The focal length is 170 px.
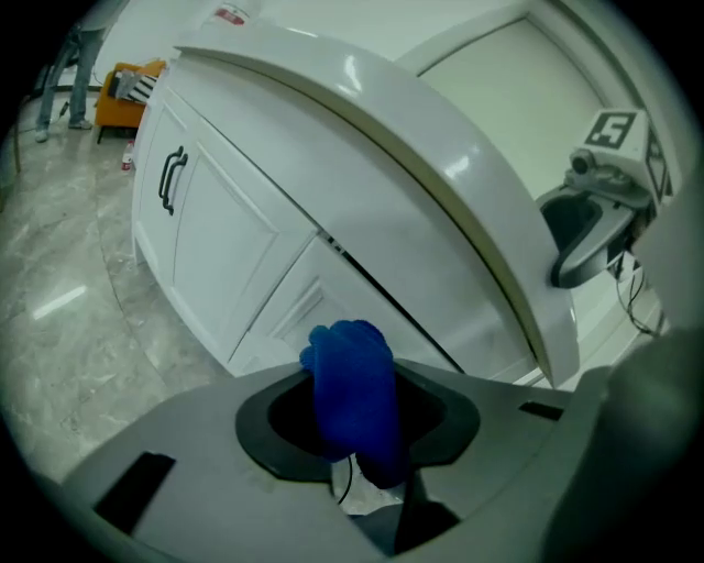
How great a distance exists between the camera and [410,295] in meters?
0.159

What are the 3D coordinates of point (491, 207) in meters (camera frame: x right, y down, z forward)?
(0.099, -0.053, 0.094)

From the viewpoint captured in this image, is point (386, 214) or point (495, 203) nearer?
point (495, 203)

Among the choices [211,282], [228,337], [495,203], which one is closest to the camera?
[495,203]

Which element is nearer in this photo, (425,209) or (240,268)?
(425,209)

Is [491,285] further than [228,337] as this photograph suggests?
No

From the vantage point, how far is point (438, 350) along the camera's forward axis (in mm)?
177

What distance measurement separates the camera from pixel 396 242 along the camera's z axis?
0.145 m

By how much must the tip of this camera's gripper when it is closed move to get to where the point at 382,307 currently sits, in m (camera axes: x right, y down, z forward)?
(0.021, -0.025, 0.060)

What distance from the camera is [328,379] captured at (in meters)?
0.073

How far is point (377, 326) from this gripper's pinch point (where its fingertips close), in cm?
7.3

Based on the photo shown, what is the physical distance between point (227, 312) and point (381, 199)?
30.4cm

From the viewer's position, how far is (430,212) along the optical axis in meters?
0.129

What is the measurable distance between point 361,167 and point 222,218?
19.2cm

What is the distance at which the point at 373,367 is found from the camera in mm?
78

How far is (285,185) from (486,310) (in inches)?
9.61

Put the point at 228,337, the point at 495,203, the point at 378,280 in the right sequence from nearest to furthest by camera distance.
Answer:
the point at 495,203 → the point at 378,280 → the point at 228,337

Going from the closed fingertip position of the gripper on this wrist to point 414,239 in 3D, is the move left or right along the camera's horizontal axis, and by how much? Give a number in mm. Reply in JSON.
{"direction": "right", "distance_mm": 45}

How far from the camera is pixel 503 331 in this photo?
0.148 metres

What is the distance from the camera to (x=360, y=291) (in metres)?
0.169

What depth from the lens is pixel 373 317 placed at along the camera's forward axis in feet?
0.581

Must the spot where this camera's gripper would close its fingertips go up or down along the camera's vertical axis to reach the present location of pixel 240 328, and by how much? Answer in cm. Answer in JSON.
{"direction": "down", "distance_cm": 3.1}

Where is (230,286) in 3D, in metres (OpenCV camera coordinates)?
(-0.191, 0.009, 0.223)

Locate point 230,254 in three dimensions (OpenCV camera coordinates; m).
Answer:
(-0.173, -0.036, 0.200)

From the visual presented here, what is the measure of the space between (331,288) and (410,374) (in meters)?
0.117

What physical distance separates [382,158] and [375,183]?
22 millimetres

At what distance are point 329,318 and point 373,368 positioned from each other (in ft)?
0.425
